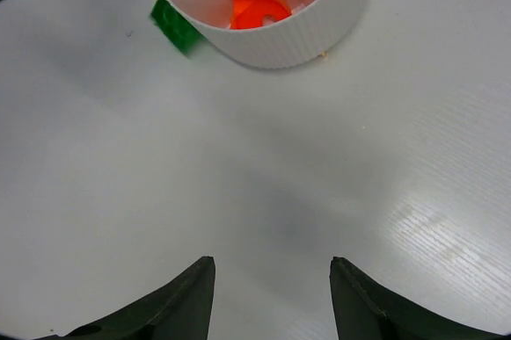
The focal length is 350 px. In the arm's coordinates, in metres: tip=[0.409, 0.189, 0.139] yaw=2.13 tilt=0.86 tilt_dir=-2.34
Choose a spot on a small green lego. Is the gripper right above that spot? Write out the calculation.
Small green lego: pixel (185, 36)
Where the gripper would land: (321, 234)
Offset right in the image: about -0.110 m
Offset up in the image: about 0.169 m
Image right, in the arm's axes = (cos(yaw), sin(yaw)) = (cos(2.13), sin(2.13)) = (-0.531, 0.848)
Image up, in the arm's axes = (-sin(yaw), cos(yaw)) = (-0.848, -0.531)
Move = offset right * image right + offset up * image up = -0.110 * (-0.531, 0.848) + 0.169 * (-0.848, -0.531) = (-0.085, -0.183) m
Target = tip + move = (0.409, 0.189) + (-0.085, -0.183) = (0.324, 0.006) m
Distance to move = sqrt((-0.085)^2 + (-0.183)^2) = 0.202 m
Lined up (within 0.02 m)? 0.202 >= 0.02, so no
